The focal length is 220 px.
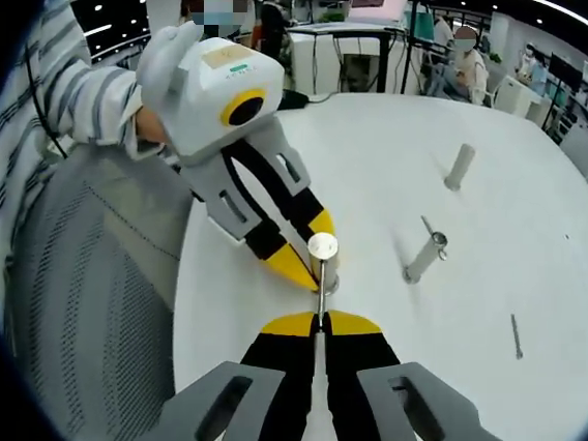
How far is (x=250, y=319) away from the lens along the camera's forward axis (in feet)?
0.559

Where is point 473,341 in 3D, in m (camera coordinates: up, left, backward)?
(-0.111, -0.156, -0.124)

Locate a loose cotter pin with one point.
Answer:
[517, 335]

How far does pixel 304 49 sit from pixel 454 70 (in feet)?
4.433

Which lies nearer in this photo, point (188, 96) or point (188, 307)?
point (188, 96)

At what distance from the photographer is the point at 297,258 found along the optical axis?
0.150m

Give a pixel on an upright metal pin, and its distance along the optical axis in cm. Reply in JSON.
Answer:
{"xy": [323, 252], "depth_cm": 13.2}

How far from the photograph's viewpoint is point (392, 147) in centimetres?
29.7

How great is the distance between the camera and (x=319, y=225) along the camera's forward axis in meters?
0.164

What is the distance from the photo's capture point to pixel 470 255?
0.576 ft

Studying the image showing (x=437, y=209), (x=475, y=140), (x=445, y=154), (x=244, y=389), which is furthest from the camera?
(x=475, y=140)

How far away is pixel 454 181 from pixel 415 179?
0.181 ft

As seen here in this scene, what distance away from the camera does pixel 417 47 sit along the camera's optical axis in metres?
1.217

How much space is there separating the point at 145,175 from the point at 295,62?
6.396ft

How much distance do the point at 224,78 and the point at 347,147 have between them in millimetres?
258

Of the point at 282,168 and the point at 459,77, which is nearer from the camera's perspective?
the point at 282,168

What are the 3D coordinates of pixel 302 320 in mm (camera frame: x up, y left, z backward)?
(-48, -3, -97)

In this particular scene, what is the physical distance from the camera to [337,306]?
0.170 metres

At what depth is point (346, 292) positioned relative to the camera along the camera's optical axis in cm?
17.6
